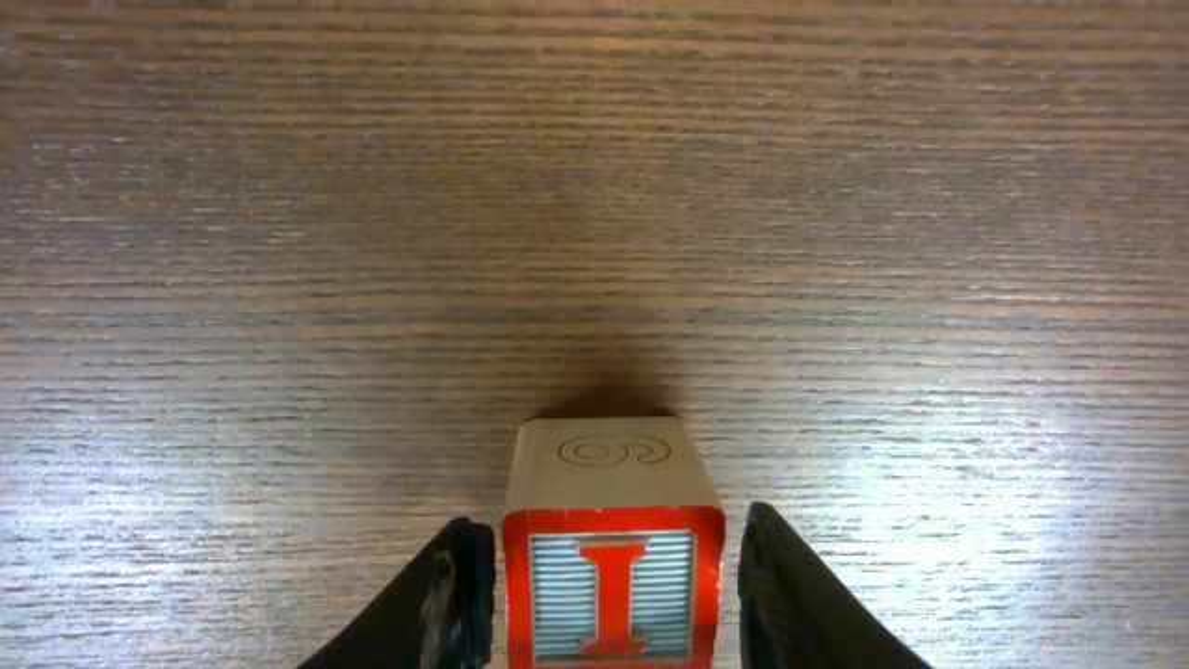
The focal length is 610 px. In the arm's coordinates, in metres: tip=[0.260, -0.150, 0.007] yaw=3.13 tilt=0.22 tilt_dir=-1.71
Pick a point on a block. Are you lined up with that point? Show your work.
Block: pixel (614, 510)
Spot straight below the gripper: (589, 548)
Gap right in the image ~ 0.003 m
Gap up in the image ~ 0.012 m
Image right, in the arm's axes = (cos(yaw), sin(yaw)) = (cos(3.13), sin(3.13)) = (-1.000, 0.012)
Image up, in the arm's axes = (-sin(yaw), cos(yaw)) = (-0.012, -1.000)
Move = gap right * image right + gap up * image up = 0.003 * (-1.000, 0.012) + 0.012 * (-0.012, -1.000) = (-0.003, -0.012) m
Target = tip + move = (0.260, -0.150) + (-0.003, -0.012) = (0.257, -0.162) m
Length of the move = sqrt((-0.003)**2 + (-0.012)**2) = 0.012 m
Lined up (within 0.02 m)? 0.012 < 0.02, so yes
